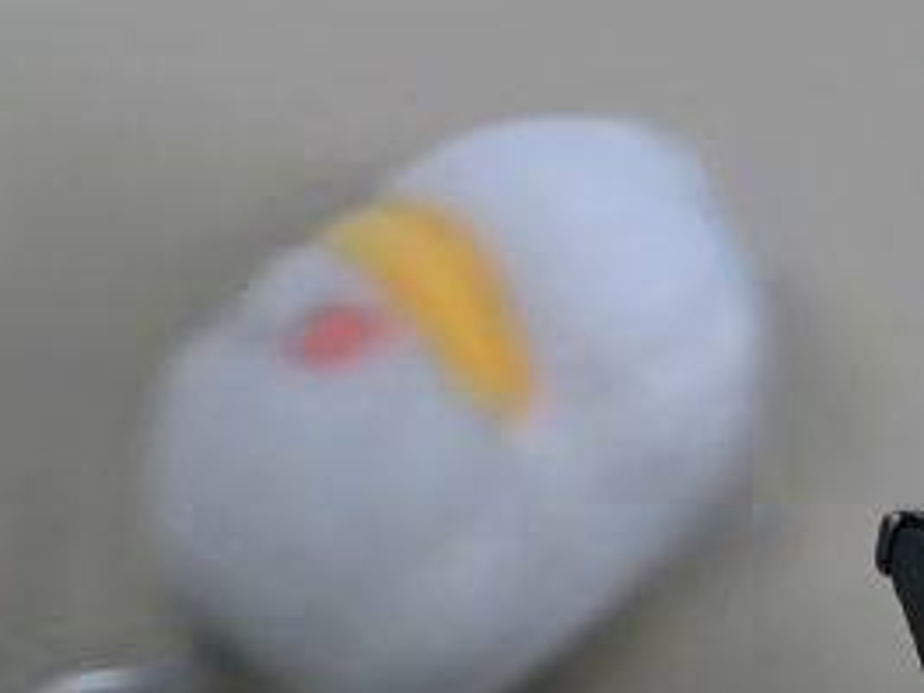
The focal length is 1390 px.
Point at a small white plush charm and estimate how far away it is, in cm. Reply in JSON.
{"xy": [446, 411], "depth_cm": 12.6}
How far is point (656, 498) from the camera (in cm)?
13.1
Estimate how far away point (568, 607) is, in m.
0.129
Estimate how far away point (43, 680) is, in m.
0.149
